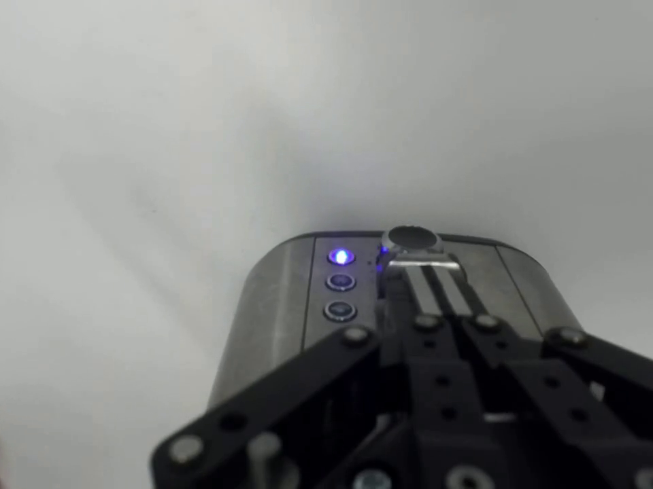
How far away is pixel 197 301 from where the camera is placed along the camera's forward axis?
0.279 metres

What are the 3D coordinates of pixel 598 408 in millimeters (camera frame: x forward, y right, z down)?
(90, 50, 30)

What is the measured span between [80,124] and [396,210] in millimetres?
161

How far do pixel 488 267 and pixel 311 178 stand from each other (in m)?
0.095

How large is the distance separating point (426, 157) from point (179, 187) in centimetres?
12.4

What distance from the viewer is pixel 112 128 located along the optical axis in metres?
0.246

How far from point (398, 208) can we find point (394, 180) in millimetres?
15

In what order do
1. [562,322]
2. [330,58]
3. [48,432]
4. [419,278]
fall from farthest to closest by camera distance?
[48,432]
[330,58]
[562,322]
[419,278]

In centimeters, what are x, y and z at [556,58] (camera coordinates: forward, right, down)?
(22.2, 10.3, -8.3)

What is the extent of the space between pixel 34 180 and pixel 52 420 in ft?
0.518

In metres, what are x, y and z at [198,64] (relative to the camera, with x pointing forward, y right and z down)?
(0.232, -0.059, -0.084)

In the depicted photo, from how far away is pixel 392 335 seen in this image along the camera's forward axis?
0.132 m

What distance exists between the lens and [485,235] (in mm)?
255

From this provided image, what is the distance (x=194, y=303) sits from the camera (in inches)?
11.02

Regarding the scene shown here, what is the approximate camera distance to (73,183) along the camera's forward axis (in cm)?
25.7

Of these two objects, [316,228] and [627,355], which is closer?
[627,355]

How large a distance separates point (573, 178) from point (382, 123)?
0.097 m

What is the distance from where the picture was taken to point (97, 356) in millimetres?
297

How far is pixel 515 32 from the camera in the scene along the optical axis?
0.719 ft

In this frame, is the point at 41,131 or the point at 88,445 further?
the point at 88,445

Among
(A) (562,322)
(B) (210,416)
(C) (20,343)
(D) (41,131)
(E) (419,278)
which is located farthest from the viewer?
(C) (20,343)

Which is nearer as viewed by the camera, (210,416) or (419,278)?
(210,416)

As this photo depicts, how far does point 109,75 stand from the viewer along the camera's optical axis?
0.236 meters
